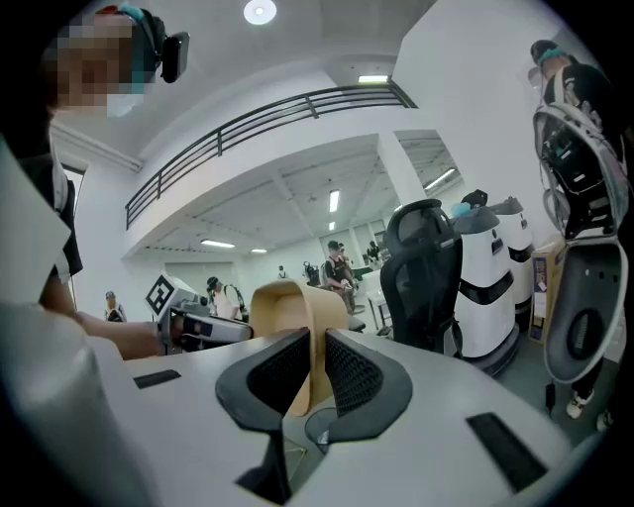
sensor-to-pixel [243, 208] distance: 278 cm
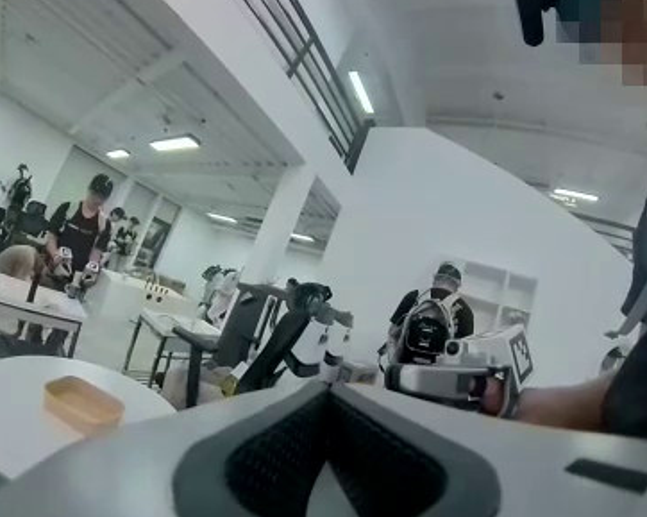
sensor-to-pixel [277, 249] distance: 255 cm
